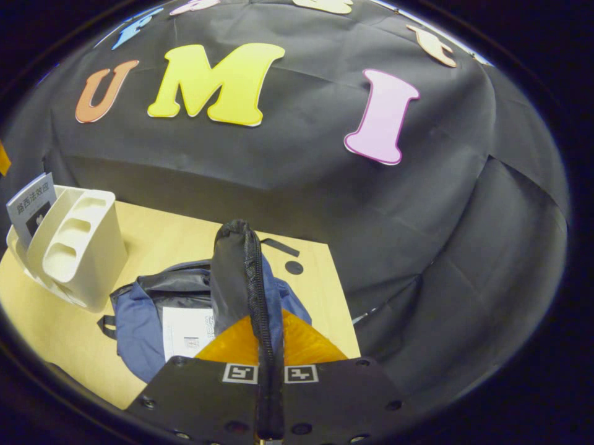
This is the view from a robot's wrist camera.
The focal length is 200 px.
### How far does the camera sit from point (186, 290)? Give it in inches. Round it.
Somewhere near 14 inches.

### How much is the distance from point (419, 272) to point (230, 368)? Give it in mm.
Approximately 842 millimeters.

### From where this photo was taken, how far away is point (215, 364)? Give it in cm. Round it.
The depth is 6 centimeters.

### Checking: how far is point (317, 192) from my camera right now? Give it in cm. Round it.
Around 57 centimeters.

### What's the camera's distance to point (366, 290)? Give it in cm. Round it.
It's about 78 centimeters away.

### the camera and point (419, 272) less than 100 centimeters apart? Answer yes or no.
yes

